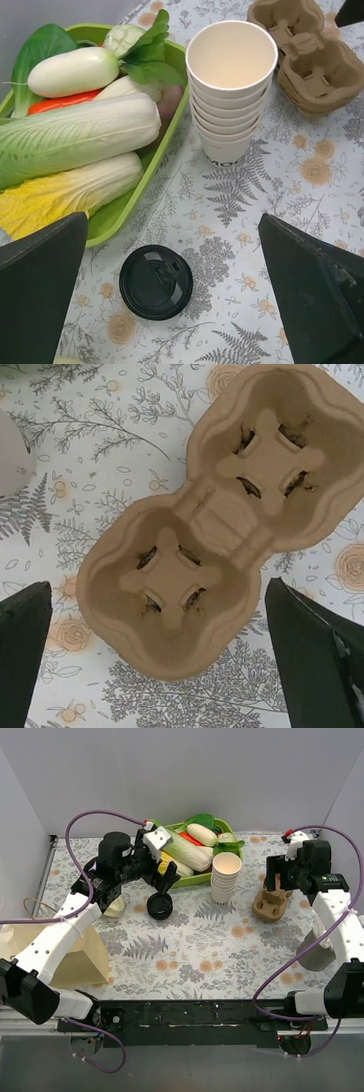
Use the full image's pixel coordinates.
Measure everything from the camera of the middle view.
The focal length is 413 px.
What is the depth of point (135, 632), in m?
0.27
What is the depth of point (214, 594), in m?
0.28
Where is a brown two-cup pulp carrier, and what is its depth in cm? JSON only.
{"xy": [230, 514], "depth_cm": 25.4}
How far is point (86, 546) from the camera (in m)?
0.34
